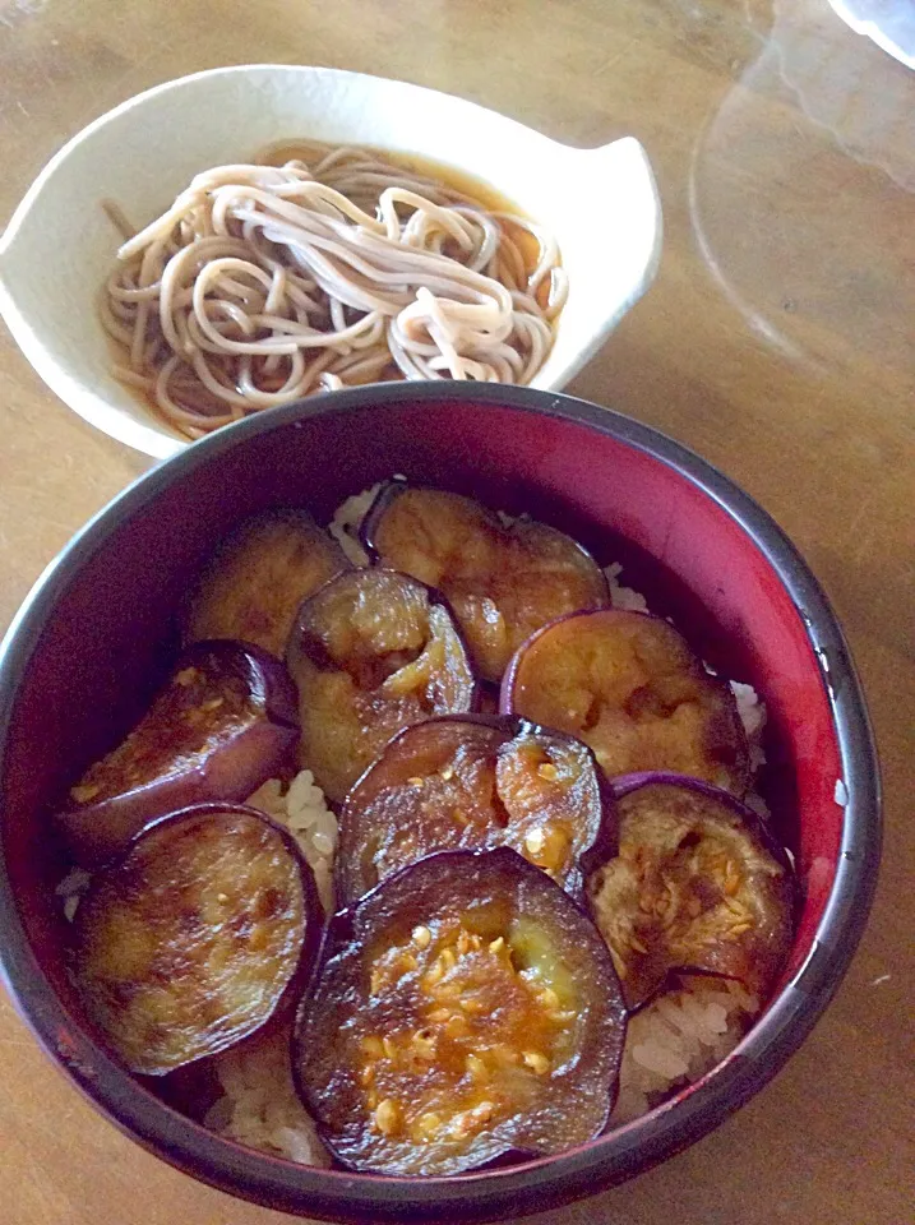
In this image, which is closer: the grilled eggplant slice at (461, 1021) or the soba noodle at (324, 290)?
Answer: the grilled eggplant slice
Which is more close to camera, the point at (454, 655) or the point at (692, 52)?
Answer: the point at (454, 655)
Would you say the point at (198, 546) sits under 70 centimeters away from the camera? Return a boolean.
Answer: true
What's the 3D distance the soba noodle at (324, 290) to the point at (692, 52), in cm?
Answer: 15.2 centimeters
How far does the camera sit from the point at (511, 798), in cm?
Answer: 26.4 centimeters
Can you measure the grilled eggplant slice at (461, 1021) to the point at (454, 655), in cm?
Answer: 7.1 centimeters
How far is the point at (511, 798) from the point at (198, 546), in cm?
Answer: 8.2 centimeters
